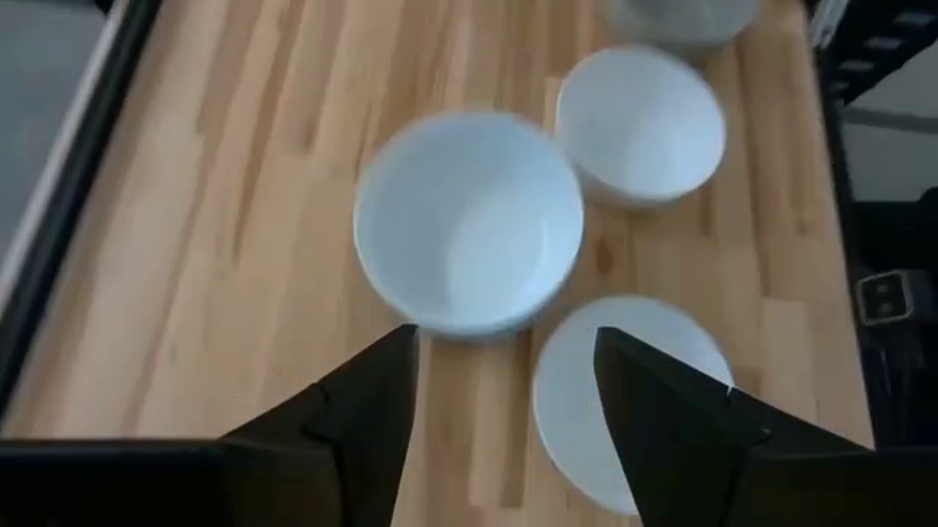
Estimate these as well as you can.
Find the left/right offset of the white bowl at [639, 114] relative to the tips of the gripper. Give it in mm. Positive means right.
158
Along the approach direction, how far must the gripper still advance to reach the white bowl at [639, 114], in mm?
408
Which direction, up or down in its own view, must the hand go to point right at the white bowl at [639, 114]?
up
